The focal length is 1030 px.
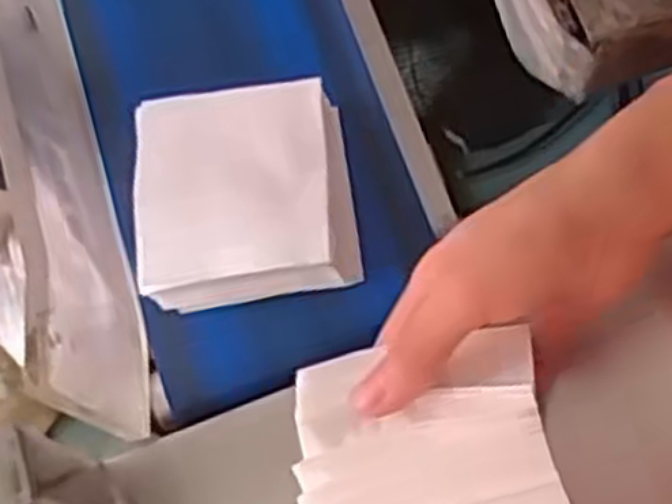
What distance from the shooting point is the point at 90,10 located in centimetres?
98.8

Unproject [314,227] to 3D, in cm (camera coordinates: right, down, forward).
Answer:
(-0.9, -1.2, 49.1)

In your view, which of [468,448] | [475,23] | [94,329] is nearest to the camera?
[468,448]

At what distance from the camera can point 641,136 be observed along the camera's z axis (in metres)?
0.384

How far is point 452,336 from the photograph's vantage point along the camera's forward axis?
390 mm

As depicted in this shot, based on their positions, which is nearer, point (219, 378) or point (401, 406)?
point (401, 406)

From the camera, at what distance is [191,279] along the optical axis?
0.494 metres

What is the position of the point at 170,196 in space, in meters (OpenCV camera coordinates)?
(-0.076, -0.027, 0.506)

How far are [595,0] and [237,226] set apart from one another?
0.643 feet

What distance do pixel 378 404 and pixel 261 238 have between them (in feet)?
0.415

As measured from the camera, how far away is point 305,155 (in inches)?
19.75

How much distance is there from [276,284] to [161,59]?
0.598 meters

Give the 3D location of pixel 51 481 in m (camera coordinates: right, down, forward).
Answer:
(-0.128, 0.105, 0.508)

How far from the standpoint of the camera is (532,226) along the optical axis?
38.3 cm

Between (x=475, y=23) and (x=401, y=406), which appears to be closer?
(x=401, y=406)

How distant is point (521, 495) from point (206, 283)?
0.189 metres

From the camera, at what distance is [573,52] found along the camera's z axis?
1.496 ft

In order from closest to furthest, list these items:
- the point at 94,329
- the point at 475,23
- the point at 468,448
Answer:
the point at 468,448 → the point at 94,329 → the point at 475,23

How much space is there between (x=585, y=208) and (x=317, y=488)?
145 mm

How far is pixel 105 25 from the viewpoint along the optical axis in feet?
3.283

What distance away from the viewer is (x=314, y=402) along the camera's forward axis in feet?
1.339

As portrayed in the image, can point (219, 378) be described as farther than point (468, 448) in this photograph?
Yes
